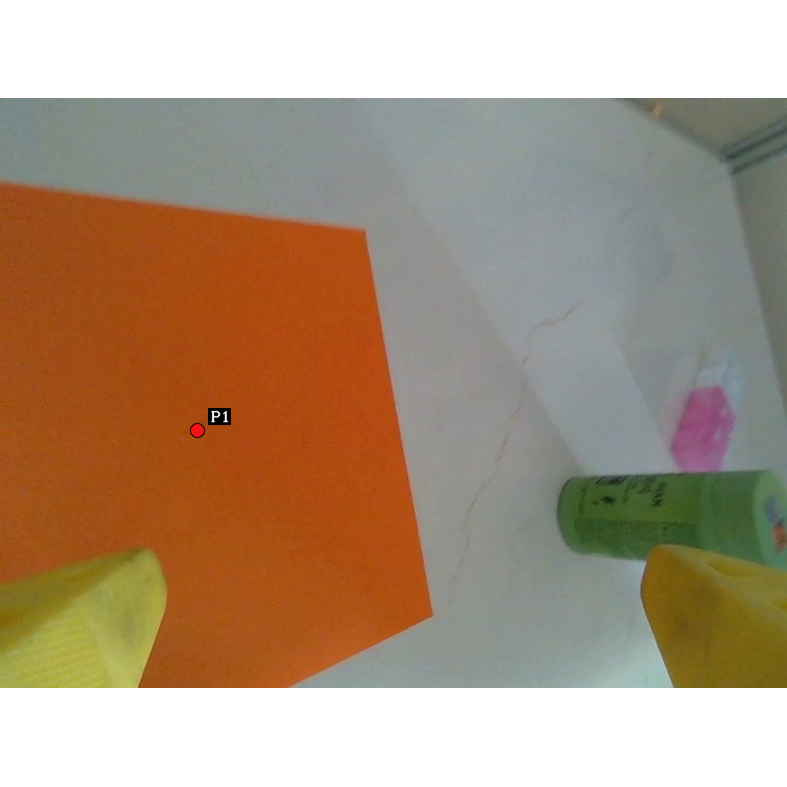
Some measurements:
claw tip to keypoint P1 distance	12.1 cm.
